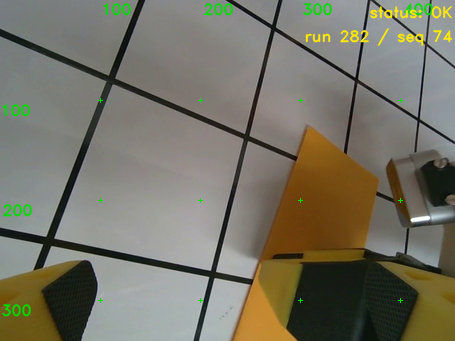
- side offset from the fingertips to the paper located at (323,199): right by 8.0cm
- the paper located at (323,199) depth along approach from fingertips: 13.4cm
